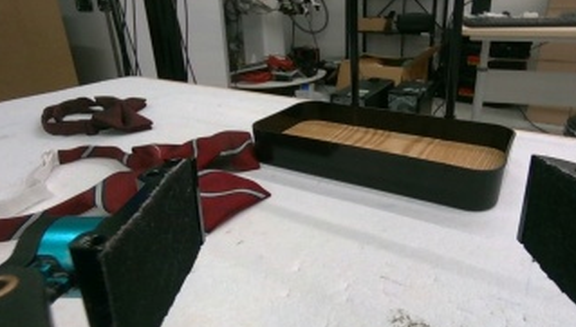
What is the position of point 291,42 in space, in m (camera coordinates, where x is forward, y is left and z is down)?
(3.490, -0.037, -1.075)

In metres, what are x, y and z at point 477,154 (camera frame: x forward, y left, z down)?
(0.305, -0.153, -0.007)

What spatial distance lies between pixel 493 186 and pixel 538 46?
2.279 m

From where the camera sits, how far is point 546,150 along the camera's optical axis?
0.323 metres

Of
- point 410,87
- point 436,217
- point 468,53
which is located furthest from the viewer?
point 468,53

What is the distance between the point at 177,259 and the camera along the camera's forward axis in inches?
3.49

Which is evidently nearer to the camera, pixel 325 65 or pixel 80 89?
pixel 80 89

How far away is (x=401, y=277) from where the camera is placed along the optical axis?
0.194m

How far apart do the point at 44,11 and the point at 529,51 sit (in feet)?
8.093

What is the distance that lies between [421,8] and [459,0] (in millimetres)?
2930

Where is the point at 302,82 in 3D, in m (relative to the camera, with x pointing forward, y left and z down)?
(2.902, -0.111, -0.600)

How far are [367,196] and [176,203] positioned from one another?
7.95 inches

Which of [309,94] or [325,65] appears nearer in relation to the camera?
[309,94]

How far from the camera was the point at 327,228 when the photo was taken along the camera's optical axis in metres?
0.240

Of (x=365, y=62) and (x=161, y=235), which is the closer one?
(x=161, y=235)

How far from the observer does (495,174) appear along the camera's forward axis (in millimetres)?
232

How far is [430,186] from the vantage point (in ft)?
0.834

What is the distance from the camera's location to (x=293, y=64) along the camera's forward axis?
2.985m

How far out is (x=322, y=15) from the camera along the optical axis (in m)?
3.331

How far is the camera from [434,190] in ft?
0.832

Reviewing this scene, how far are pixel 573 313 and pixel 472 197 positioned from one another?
90mm

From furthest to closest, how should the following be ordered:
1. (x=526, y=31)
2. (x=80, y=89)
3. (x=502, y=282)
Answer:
(x=526, y=31) > (x=80, y=89) > (x=502, y=282)

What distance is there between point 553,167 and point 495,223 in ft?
0.548
